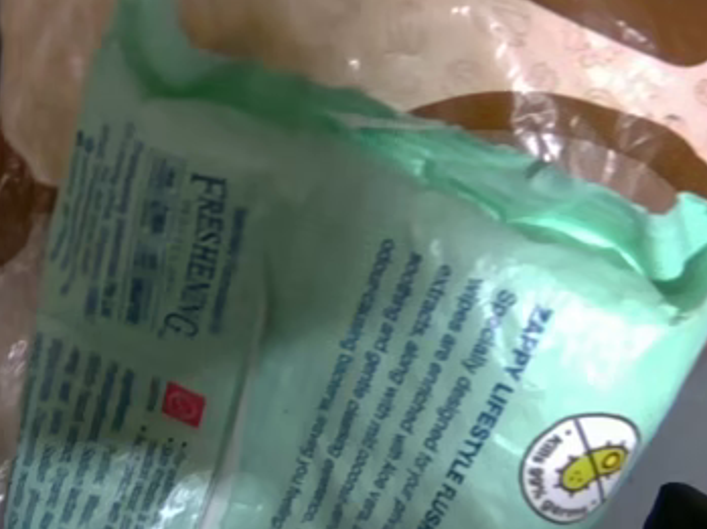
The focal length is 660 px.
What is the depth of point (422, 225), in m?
0.063
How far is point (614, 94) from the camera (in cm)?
7.9
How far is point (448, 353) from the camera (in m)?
0.065
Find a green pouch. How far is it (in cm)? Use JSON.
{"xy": [373, 333], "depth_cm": 6.7}
